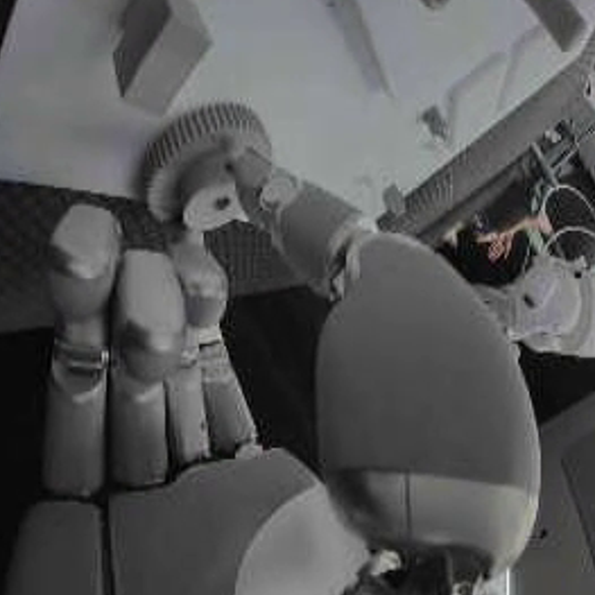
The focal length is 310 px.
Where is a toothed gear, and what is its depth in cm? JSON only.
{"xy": [193, 136], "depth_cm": 11.0}
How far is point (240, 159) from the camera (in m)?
0.116
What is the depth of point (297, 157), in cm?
17.5
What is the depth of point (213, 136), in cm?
11.3
